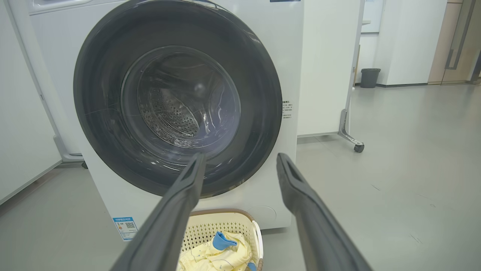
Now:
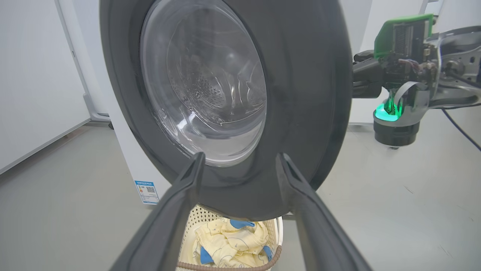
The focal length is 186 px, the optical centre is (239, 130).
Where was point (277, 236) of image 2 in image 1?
[258, 250]
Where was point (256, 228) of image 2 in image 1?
[238, 246]
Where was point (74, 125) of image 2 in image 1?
[44, 169]
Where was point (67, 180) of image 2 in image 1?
[39, 228]
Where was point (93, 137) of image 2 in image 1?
[65, 180]
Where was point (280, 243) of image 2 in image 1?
[261, 256]
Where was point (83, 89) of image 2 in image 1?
[53, 131]
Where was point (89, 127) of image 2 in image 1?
[61, 170]
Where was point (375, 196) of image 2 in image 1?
[347, 199]
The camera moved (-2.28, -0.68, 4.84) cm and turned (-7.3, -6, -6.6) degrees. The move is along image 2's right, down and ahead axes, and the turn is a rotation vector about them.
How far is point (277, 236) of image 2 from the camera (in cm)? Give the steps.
Match in image 1: (258, 250)
Lens distortion: small
Corrected for the turn = (258, 250) rotated by (7.3, 6, 6.6) degrees = (264, 222)
Shift in y = 222 - 236 = -14 px
Pixels from centre = 222 - 130 = 92 px
Depth = (focal length * move down - pixels from centre * move ahead) / shift = (186 * (-0.68) - 92 * 4.84) / (-14) = (-126.48 - 445.28) / (-14) = -571.76 / (-14) = 40.8 cm
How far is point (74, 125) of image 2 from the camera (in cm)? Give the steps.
Match in image 1: (44, 169)
Lens distortion: too large to triangulate
Estimated depth ≈ 106.1 cm
